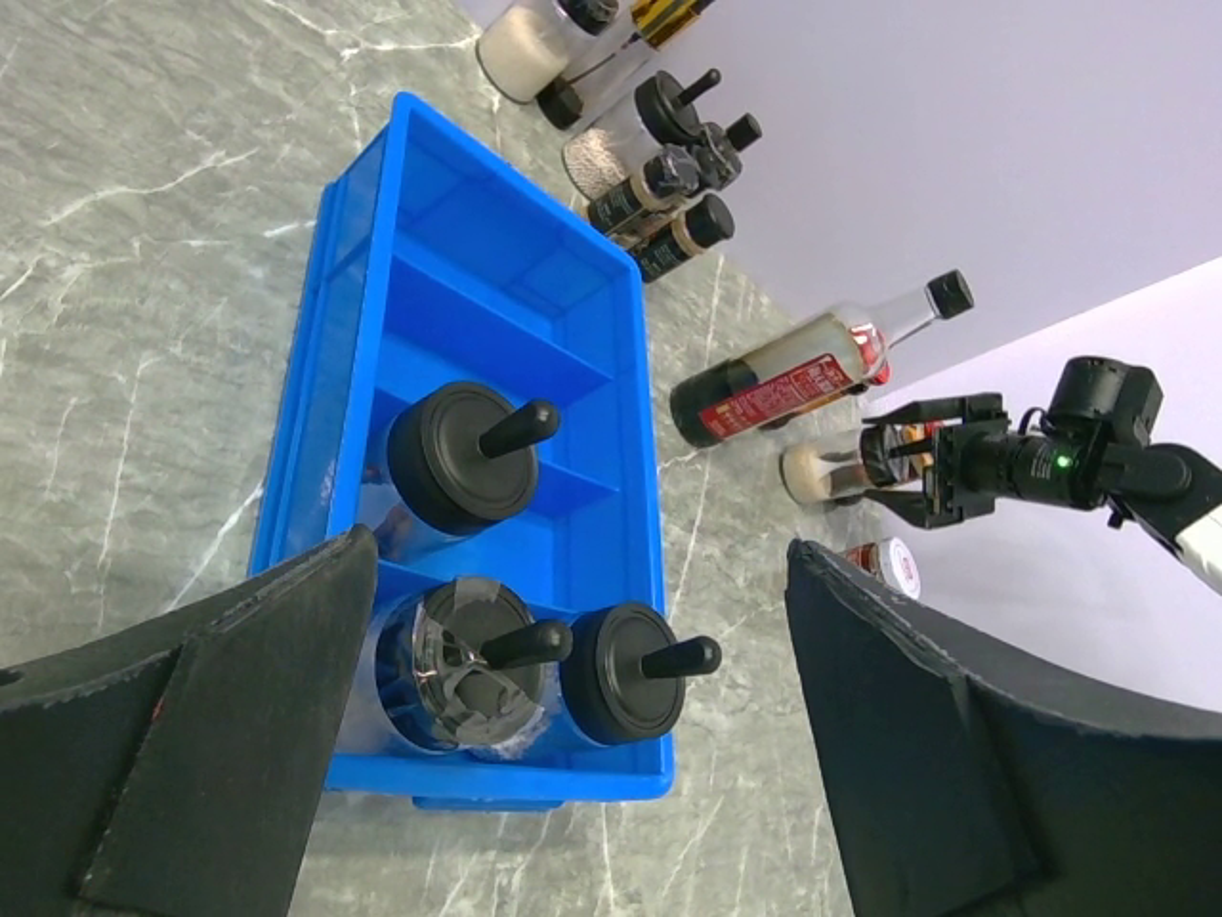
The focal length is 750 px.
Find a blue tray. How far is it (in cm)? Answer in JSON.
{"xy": [401, 306], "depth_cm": 42.6}
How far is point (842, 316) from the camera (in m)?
0.573
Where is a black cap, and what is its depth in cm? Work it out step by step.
Location: (461, 447)
Edges: (390, 430), (536, 482)
Span in the image = sqrt((536 - 390)^2 + (482 - 430)^2) = 155 px
True span: about 6.4 cm
Depth = focal length * true span / span in the image = 750 * 6.4 / 155 = 31.0 cm
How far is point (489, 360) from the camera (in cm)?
47.3
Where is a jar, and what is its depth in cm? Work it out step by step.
Location: (655, 115)
Edges: (570, 178), (719, 79)
Span in the image = sqrt((719 - 570)^2 + (178 - 79)^2) = 179 px
True span: about 15.0 cm
Depth = focal length * true span / span in the image = 750 * 15.0 / 179 = 62.8 cm
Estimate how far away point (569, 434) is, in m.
0.509
